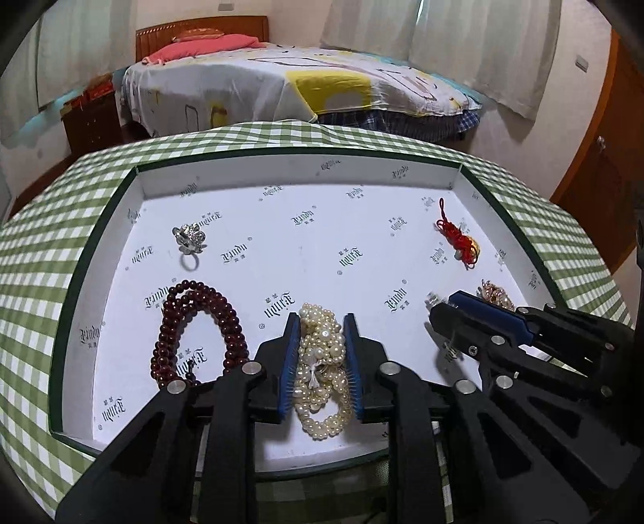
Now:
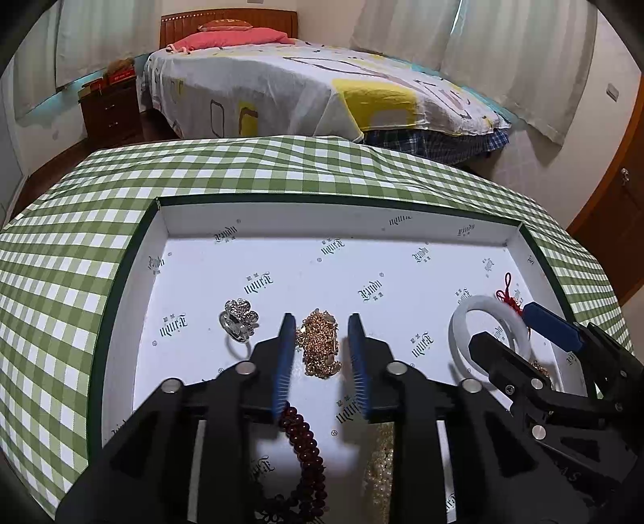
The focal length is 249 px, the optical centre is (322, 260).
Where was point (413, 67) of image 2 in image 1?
[382, 59]
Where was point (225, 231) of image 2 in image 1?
[188, 188]
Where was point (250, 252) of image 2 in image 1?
[206, 200]
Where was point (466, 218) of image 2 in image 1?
[397, 160]
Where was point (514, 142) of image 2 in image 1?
[486, 122]
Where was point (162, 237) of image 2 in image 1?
[139, 198]
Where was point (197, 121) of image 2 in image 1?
[174, 126]
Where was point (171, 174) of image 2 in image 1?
[149, 158]
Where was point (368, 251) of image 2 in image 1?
[304, 191]
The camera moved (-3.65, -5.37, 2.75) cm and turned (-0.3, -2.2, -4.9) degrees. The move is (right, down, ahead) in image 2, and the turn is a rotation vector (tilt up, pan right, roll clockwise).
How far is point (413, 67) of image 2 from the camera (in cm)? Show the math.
Match in image 1: (382, 59)
Lens distortion: too large to triangulate
Estimated depth ~ 120.2 cm
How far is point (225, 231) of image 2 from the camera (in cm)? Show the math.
Match in image 1: (188, 188)
Lens distortion: too large to triangulate
Estimated depth ~ 16.6 cm
